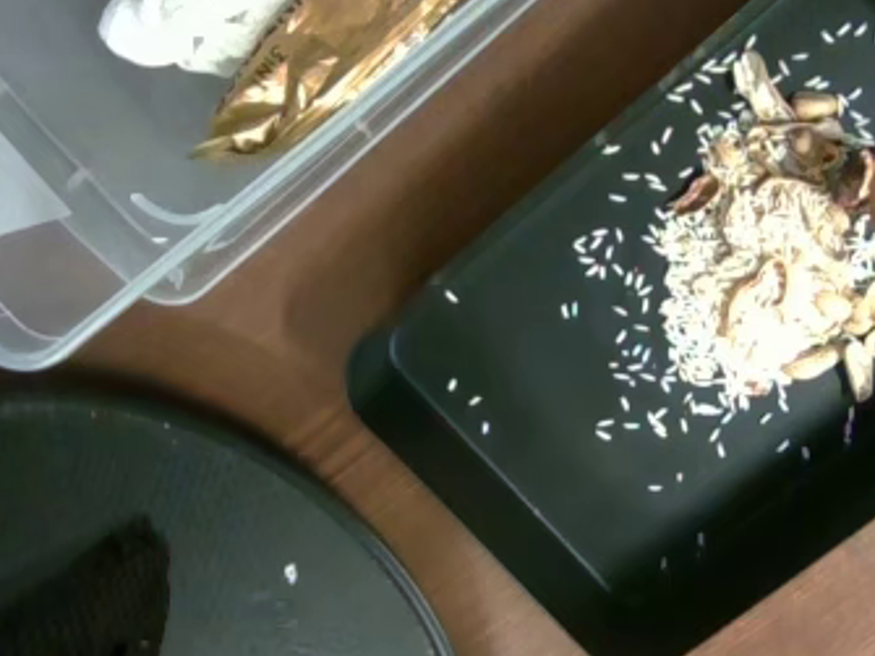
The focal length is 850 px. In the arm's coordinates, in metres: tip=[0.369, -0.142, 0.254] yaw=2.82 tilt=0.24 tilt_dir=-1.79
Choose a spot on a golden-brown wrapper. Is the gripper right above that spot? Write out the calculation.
Golden-brown wrapper: at (374, 6)
Where the gripper would land: (582, 219)
Offset right in the picture ≈ -0.076 m
Offset up in the picture ≈ 0.082 m
Picture right, in the arm's axes = (cos(yaw), sin(yaw)) = (cos(2.82), sin(2.82)) = (-0.949, 0.316)
Picture up, in the arm's axes = (-sin(yaw), cos(yaw)) = (-0.316, -0.949)
Move = offset right * picture right + offset up * picture up = -0.076 * (-0.949, 0.316) + 0.082 * (-0.316, -0.949) = (0.046, -0.102) m
New position = tip + move = (0.369, -0.142) + (0.046, -0.102) = (0.415, -0.244) m
Length of the move = sqrt(0.046^2 + (-0.102)^2) = 0.112 m
Lined up (within 0.02 m)? 0.112 >= 0.02, so no
